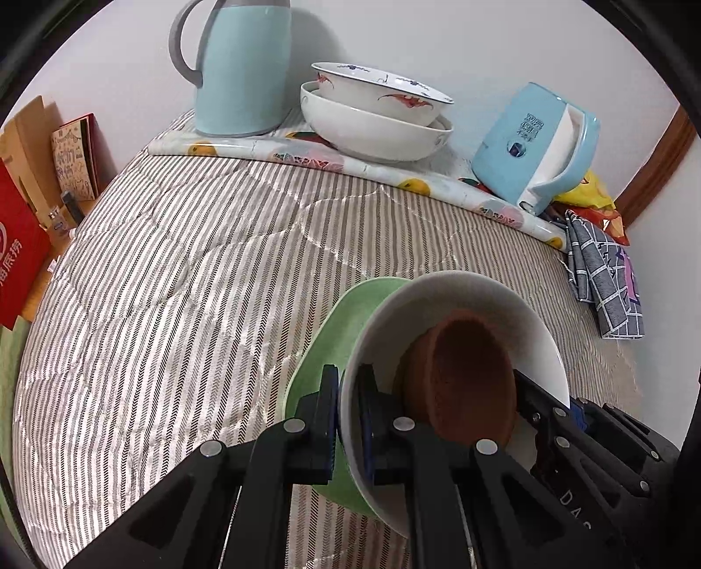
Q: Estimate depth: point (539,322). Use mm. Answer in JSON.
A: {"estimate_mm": 115}
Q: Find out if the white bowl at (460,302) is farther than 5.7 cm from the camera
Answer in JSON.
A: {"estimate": true}
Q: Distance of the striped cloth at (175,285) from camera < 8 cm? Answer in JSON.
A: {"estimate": false}
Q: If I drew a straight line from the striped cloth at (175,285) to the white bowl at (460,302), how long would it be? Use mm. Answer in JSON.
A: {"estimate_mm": 194}
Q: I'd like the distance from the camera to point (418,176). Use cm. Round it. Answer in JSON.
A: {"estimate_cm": 27}
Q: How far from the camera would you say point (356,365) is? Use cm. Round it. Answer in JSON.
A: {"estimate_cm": 9}
